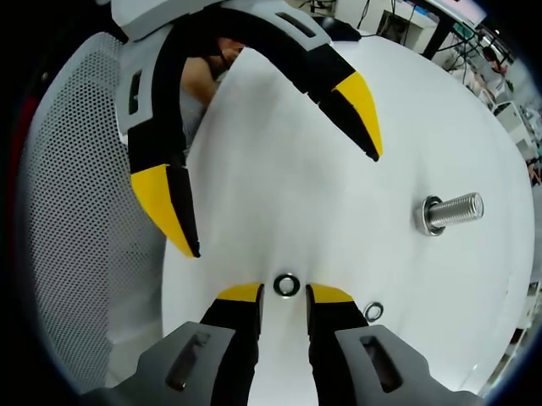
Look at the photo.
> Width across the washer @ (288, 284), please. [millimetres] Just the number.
18
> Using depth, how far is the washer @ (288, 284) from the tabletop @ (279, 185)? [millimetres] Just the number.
72
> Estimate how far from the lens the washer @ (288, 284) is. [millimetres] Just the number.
118
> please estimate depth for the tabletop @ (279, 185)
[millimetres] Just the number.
132
